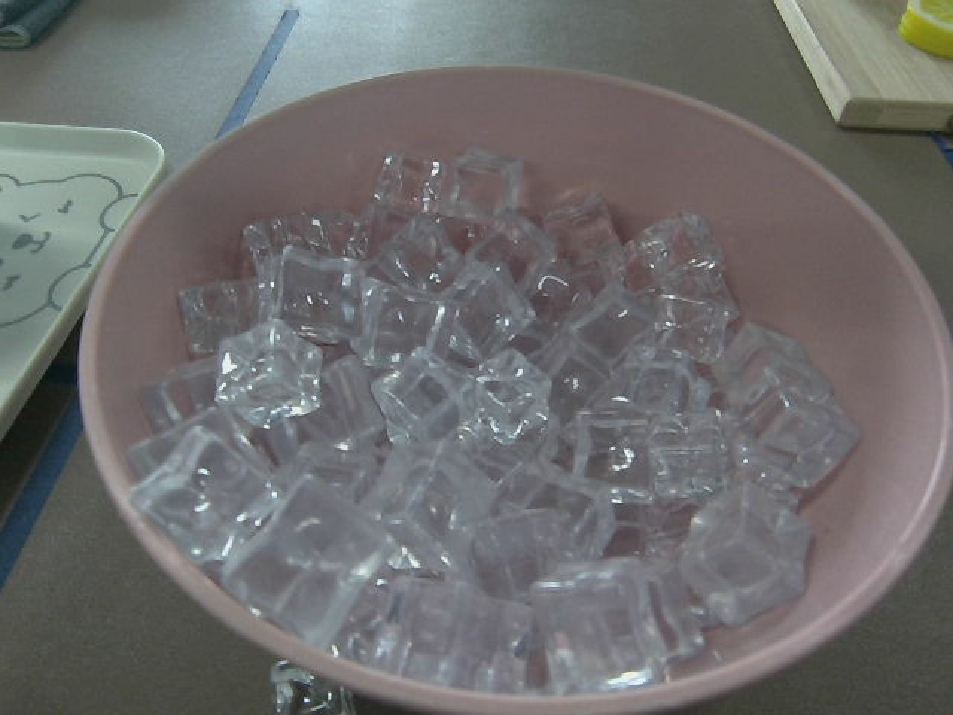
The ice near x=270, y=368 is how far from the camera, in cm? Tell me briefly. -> The estimated depth of the ice near x=270, y=368 from the camera is 17.0 cm.
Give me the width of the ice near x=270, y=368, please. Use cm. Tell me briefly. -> The breadth of the ice near x=270, y=368 is about 2.4 cm.
